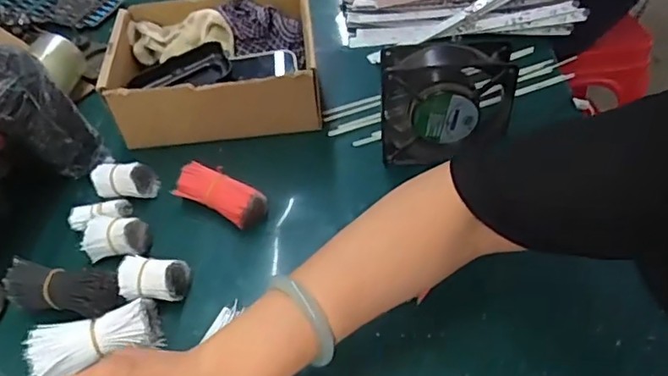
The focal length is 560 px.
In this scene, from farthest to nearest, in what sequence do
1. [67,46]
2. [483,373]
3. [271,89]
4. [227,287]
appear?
1. [67,46]
2. [271,89]
3. [227,287]
4. [483,373]

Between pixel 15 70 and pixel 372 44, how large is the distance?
0.416 m

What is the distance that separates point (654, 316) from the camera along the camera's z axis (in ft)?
1.424

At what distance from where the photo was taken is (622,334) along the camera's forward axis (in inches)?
16.91

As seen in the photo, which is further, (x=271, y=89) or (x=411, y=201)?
(x=271, y=89)

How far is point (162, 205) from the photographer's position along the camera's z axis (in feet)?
1.832

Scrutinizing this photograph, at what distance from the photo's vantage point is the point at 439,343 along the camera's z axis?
437 millimetres

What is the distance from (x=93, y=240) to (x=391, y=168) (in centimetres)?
29.2

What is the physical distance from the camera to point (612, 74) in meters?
1.194

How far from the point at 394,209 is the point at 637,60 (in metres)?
1.045

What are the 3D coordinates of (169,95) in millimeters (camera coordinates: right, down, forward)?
(-163, -91, 556)

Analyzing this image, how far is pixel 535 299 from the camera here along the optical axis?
0.452 m

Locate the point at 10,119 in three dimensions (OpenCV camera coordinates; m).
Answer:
(-0.295, -0.062, 0.513)

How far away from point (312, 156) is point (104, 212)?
21.5cm

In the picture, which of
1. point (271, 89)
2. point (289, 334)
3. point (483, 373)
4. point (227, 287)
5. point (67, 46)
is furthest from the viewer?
point (67, 46)

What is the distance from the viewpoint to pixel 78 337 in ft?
1.418

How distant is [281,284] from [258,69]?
0.341 metres

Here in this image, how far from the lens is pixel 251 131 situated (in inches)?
24.21

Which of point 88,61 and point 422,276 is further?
point 88,61

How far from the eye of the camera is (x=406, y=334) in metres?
0.444

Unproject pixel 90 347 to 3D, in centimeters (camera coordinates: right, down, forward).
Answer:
(-18.6, 12.2, 43.0)

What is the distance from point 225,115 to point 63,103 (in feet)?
0.510
